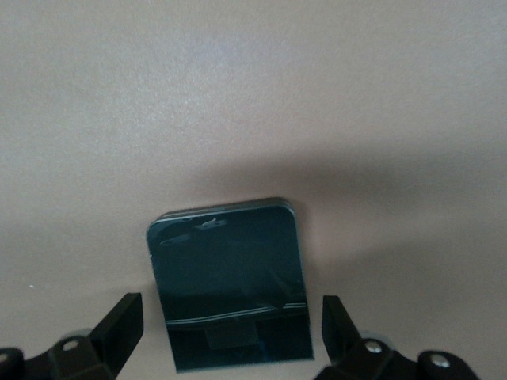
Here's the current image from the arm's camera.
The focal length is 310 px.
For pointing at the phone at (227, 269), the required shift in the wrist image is up.
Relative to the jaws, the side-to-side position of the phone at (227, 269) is 3 millimeters left.
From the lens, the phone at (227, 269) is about 152 millimeters away.
